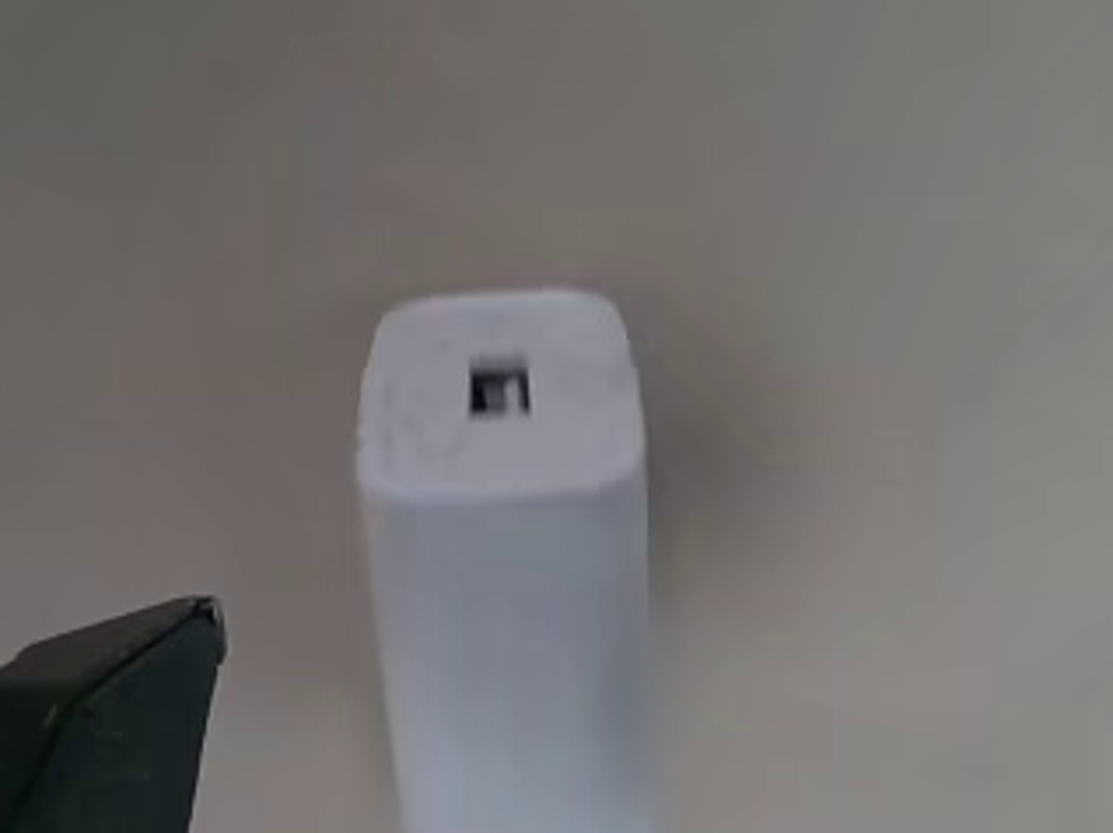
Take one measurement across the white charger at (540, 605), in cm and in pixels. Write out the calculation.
Actual size ≈ 2.2 cm
Opposite edges: (376, 614), (645, 600)
Apparent size = sqrt((645 - 376)^2 + (614 - 600)^2) = 269 px
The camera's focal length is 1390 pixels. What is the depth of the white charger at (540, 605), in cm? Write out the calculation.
Distance from the camera = focal length * actual size / apparent size = 1390 * 2.2 / 269 = 11.4 cm
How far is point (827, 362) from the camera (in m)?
0.134
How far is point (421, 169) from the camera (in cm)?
12.3
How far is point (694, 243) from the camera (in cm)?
12.8
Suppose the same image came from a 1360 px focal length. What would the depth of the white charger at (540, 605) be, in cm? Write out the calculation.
Distance from the camera = focal length * actual size / apparent size = 1360 * 2.2 / 269 = 11.1 cm
